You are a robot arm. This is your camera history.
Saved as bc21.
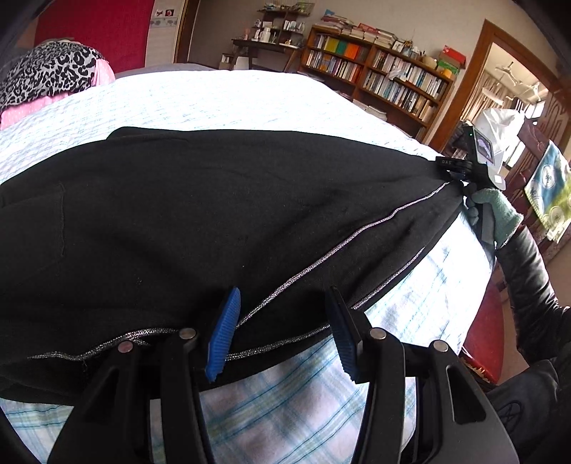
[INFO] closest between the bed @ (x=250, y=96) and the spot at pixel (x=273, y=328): The spot at pixel (x=273, y=328).
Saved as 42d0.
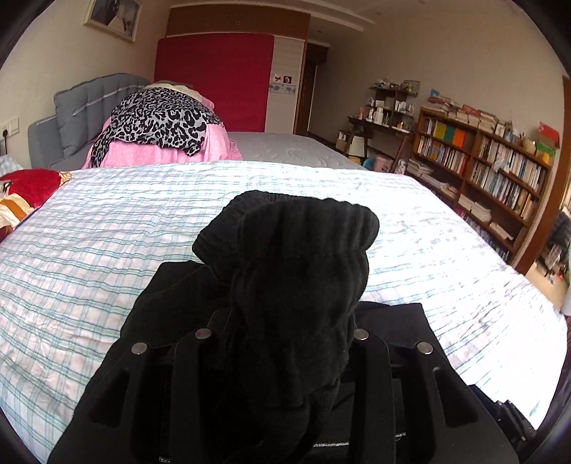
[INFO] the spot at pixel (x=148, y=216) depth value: 39.6 cm.
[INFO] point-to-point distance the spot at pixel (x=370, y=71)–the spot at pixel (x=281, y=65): 151.8 cm.
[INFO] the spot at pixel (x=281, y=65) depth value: 287.1 cm.
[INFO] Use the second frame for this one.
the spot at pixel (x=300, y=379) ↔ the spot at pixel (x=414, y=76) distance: 337.6 cm.
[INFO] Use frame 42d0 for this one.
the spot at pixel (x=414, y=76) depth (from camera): 195.3 cm.
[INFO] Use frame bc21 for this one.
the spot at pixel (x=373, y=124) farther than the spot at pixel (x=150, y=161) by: 36.2 cm.
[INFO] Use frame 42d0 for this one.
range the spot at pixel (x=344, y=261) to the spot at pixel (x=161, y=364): 8.1 cm.
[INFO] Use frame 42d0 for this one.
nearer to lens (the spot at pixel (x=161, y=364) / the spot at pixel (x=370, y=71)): The spot at pixel (x=161, y=364).
